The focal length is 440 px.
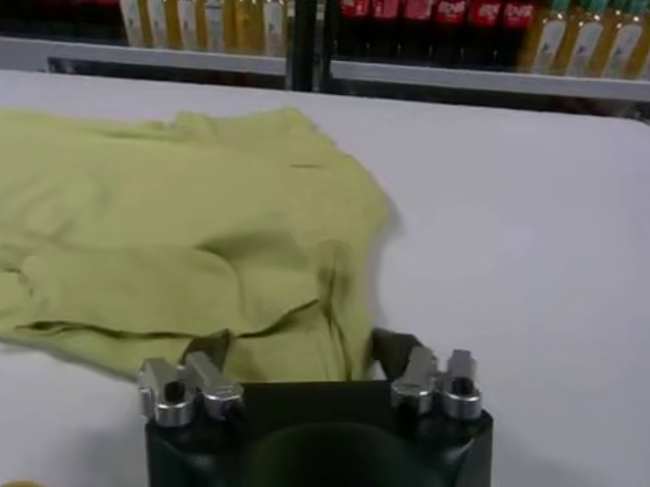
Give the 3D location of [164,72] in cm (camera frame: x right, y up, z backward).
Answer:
(-45.2, 48.2, -120.7)

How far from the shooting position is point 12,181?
358 millimetres

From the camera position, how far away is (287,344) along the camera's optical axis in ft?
0.783

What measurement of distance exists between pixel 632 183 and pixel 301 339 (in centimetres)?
38.1

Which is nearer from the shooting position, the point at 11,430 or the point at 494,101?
the point at 11,430

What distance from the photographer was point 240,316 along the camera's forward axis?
255 mm

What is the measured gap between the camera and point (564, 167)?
1.513 feet

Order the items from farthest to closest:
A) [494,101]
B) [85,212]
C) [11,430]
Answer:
1. [494,101]
2. [85,212]
3. [11,430]

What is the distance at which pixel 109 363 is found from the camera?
21.8 centimetres

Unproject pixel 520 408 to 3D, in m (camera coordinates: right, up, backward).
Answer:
(0.097, -0.082, -0.223)

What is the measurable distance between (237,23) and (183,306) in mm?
977

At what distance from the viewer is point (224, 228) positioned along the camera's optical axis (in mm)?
317

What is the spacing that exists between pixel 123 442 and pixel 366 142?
378mm

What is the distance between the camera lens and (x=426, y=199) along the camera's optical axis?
1.279 feet

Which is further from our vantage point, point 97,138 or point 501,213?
point 97,138

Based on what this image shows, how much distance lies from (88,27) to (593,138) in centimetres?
114.6

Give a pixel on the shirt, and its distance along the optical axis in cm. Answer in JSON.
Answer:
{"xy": [118, 225], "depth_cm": 32.2}

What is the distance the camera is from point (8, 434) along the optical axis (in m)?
0.187
